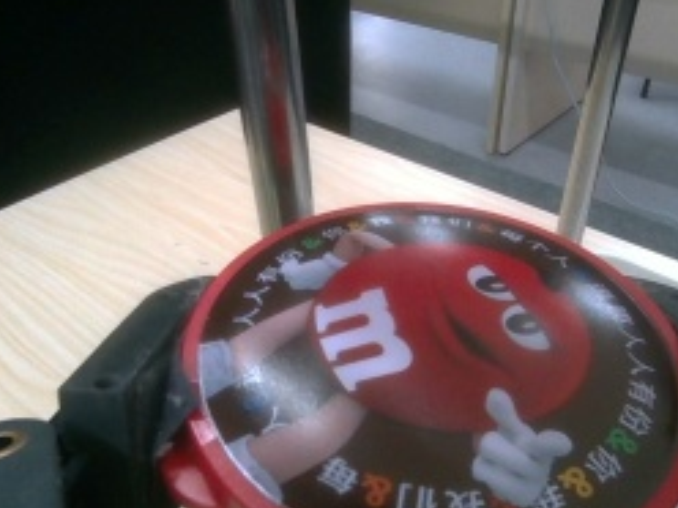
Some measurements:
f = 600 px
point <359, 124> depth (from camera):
206 cm
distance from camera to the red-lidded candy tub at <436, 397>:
7 cm
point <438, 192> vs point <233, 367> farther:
Point <438, 192>
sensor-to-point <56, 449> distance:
6 cm
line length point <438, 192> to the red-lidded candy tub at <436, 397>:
42 cm
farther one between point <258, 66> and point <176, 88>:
Point <176, 88>
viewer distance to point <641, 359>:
8 cm
